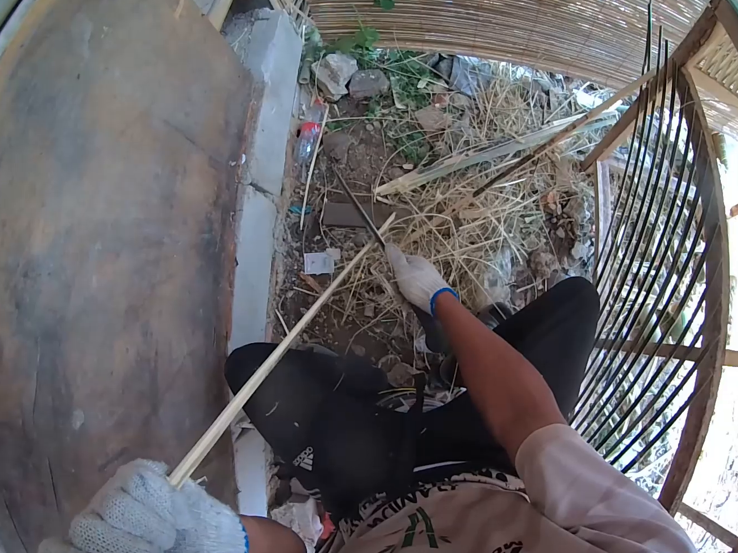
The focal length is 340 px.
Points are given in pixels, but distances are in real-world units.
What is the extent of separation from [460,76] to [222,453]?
1.292 metres

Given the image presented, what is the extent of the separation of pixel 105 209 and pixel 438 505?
0.585 metres

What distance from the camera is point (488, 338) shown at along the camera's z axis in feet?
1.297

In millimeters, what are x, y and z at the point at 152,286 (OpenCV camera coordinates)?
(-340, 16, 462)

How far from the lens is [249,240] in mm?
771

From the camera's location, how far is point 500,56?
97.1 centimetres

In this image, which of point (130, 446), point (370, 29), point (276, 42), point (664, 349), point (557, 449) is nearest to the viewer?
point (557, 449)

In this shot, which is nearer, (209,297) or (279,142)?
(209,297)

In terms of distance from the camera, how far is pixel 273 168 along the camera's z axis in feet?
2.856

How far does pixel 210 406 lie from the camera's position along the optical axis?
60.3 centimetres

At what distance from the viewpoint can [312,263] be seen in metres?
0.977

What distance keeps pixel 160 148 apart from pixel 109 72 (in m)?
0.164

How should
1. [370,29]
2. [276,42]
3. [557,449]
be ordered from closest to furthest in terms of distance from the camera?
[557,449] → [276,42] → [370,29]

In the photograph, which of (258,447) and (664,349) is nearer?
(664,349)

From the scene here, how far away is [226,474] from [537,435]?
66.2 centimetres

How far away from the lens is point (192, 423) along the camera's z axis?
1.740 feet

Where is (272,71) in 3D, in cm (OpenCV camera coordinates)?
(-25.6, -55.5, 77.8)

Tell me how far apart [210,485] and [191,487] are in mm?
546

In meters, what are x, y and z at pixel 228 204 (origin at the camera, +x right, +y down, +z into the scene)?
(-0.305, -0.159, 0.693)

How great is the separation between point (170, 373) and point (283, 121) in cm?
73.5

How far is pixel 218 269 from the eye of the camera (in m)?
0.659

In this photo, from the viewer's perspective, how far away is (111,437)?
33.1cm

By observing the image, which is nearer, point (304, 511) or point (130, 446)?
point (130, 446)
